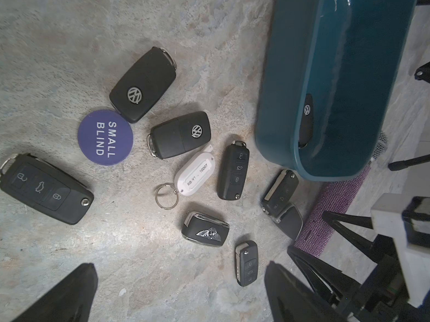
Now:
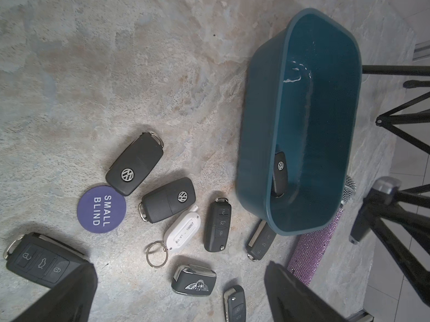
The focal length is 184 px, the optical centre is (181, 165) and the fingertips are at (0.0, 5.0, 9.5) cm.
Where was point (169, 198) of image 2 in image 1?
[181, 132]
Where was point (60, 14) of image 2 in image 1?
out of view
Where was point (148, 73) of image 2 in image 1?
out of view
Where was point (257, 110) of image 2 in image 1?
[287, 31]
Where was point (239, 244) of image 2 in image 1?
[254, 198]
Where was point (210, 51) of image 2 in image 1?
out of view
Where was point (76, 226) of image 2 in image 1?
[78, 154]
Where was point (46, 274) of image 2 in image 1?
[45, 200]
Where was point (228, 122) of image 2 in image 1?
[250, 53]
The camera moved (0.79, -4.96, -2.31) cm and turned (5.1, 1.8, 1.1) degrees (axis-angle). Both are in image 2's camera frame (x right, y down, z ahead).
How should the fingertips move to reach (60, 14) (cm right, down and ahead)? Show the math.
Match in image 1: out of view, so can't triangulate
Depth ≈ 15.8 cm
Right of the camera ≈ -10.4 cm
Down from the camera ≈ -12.2 cm
From the fingertips = (right, down, depth) - fingertips = (-10.4, -12.2, 15.8) - (0.0, 5.0, 9.5) = (-10.4, -17.2, 6.3) cm
Between the fingers? no
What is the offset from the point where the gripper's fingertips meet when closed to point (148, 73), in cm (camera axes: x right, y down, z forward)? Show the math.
Match in image 1: out of view, so can't triangulate
Depth ≈ 19.7 cm
Right of the camera ≈ -3.6 cm
Down from the camera ≈ -9.2 cm
From the fingertips = (right, down, depth) - fingertips = (-3.6, -9.2, 19.7) - (0.0, 5.0, 9.5) = (-3.6, -14.2, 10.2) cm
Between the fingers? no
